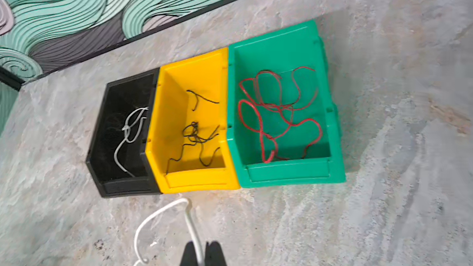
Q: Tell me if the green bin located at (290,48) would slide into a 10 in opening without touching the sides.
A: Yes
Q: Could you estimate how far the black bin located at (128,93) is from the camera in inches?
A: 20.3 in or so.
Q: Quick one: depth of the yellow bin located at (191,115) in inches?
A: I'd say 18.9 in.
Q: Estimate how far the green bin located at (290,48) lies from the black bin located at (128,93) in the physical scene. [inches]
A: Around 11.6 in, point to point.
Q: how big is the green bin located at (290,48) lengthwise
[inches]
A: Looks like 7.2 in.
